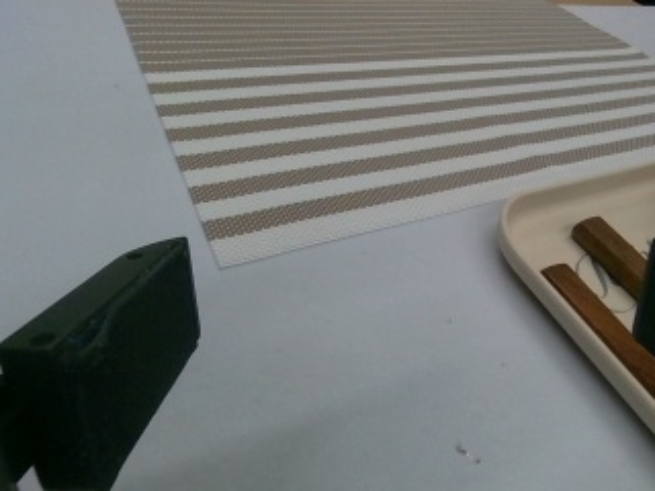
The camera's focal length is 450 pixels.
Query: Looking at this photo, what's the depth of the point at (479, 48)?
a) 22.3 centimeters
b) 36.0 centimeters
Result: b
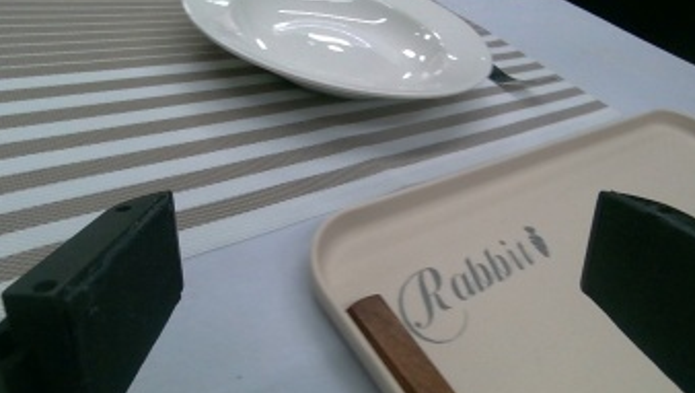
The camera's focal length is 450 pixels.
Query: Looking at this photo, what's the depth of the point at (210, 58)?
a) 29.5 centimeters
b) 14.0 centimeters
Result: a
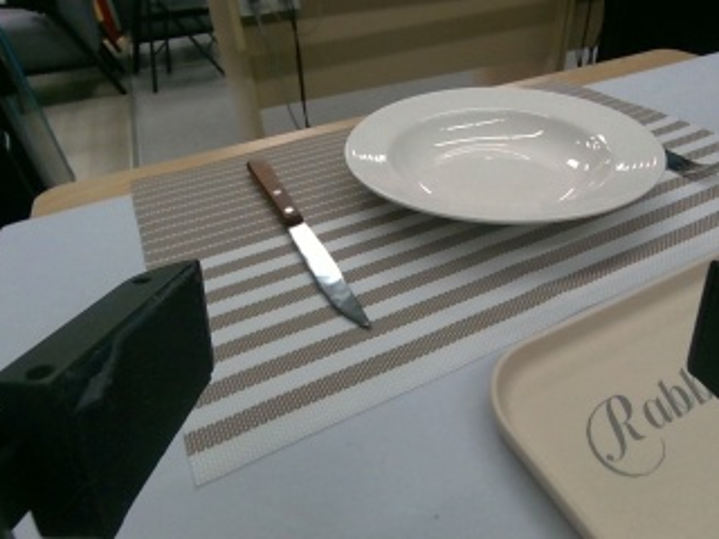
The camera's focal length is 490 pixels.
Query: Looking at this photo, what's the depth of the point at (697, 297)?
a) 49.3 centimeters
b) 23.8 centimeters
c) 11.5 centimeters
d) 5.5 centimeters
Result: b
